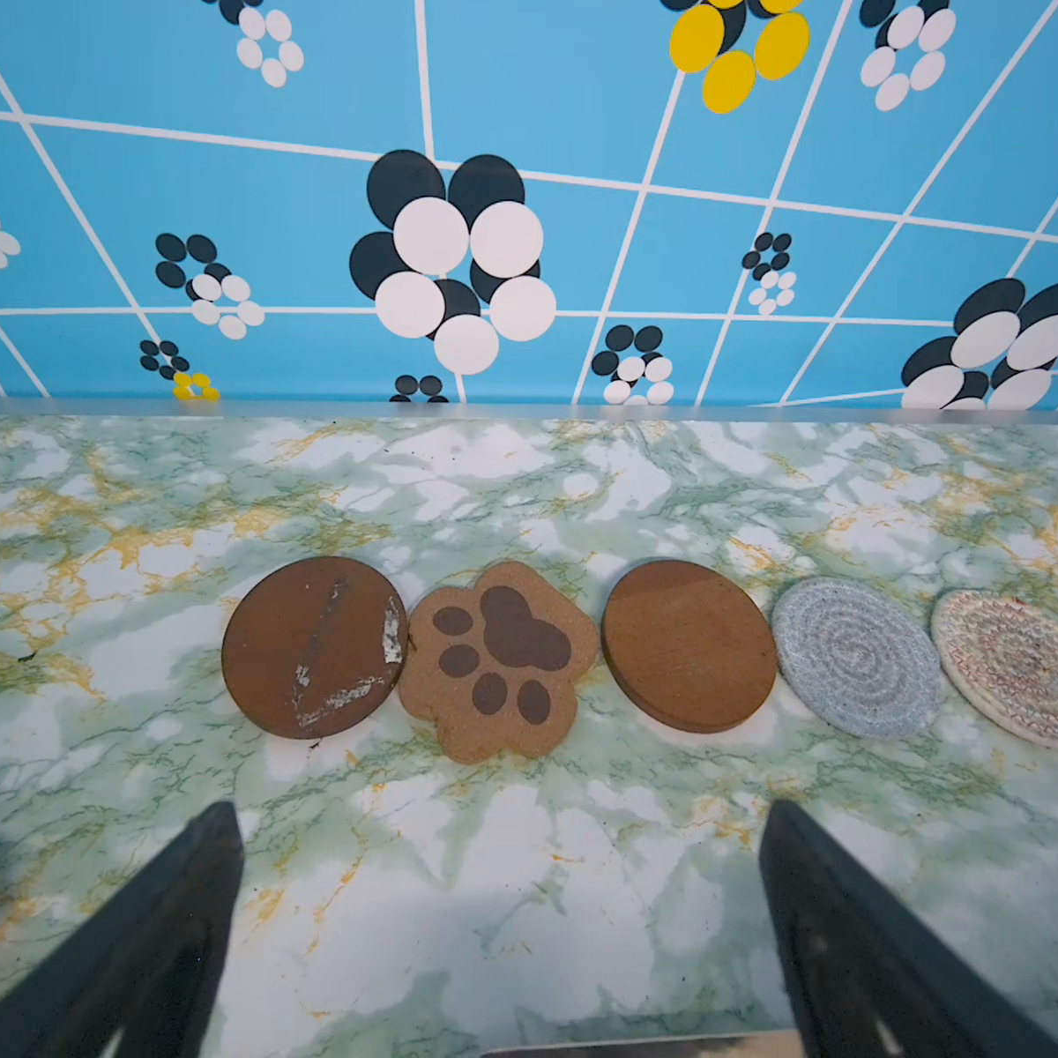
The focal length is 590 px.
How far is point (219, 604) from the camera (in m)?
0.394
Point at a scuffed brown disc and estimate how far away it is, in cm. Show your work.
Position in the image: (316, 629)
Edge pixels: (222, 648), (406, 648)
Size in pixels = 406 - 222 = 184 px
True size ~ 11.2 cm
Distance from the camera = focal length * true size / size in pixels = 590 * 11.2 / 184 = 35.9 cm
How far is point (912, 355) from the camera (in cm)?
55.2
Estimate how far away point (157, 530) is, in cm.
42.8
